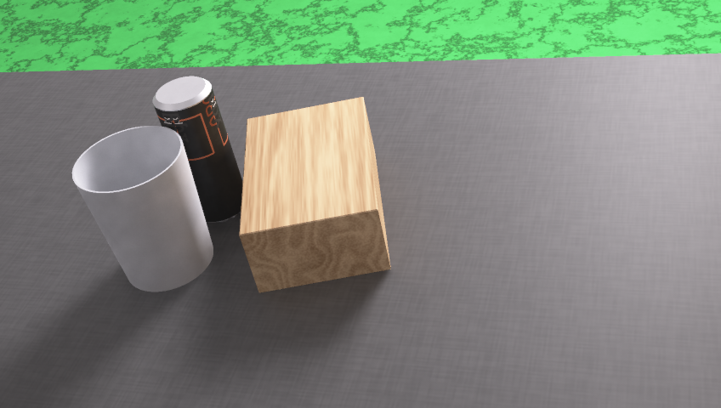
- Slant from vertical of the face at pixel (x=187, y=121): 0 deg
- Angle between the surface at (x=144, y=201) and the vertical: 3 deg
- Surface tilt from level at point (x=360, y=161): 0 deg
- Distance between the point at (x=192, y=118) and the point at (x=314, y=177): 4.6 inches
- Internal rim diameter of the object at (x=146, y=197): 3.6 inches
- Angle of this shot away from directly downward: 53 deg
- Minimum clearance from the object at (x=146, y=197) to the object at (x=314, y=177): 1.6 inches
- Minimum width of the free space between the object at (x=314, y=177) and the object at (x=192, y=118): 0.5 inches
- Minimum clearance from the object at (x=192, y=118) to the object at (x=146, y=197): 0.2 inches
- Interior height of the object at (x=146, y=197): 4.4 inches
